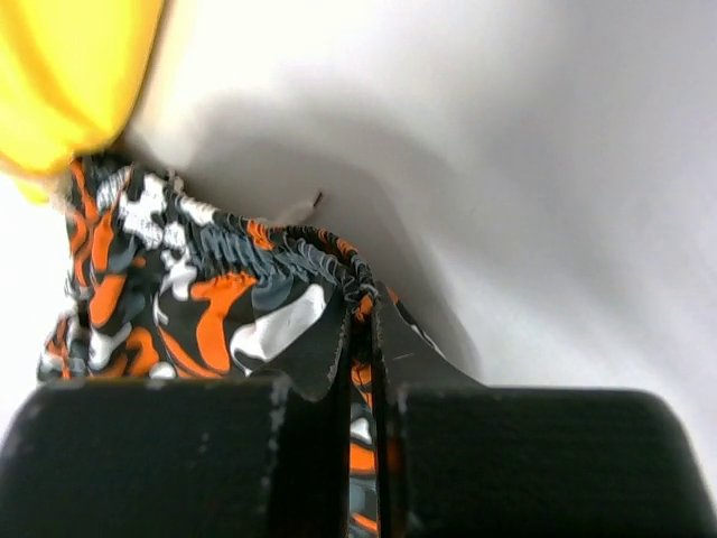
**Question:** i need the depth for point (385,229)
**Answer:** Approx. 7.5 inches

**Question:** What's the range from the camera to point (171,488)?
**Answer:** Approx. 1.5 inches

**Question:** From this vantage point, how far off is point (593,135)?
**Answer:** Approx. 5.1 inches

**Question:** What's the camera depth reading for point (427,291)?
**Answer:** Approx. 7.4 inches

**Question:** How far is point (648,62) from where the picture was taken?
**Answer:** Approx. 4.6 inches

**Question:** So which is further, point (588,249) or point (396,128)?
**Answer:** Point (396,128)

